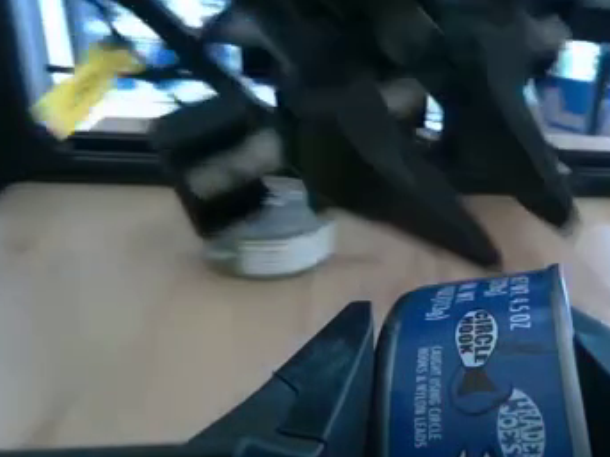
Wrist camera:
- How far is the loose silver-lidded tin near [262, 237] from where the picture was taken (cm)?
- 34.8 centimeters
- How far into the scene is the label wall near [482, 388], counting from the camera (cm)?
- 8.0 centimeters
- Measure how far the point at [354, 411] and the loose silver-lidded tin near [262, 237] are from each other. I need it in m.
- 0.277 meters
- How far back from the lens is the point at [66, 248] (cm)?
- 39.8 centimeters
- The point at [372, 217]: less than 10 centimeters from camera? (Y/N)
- N
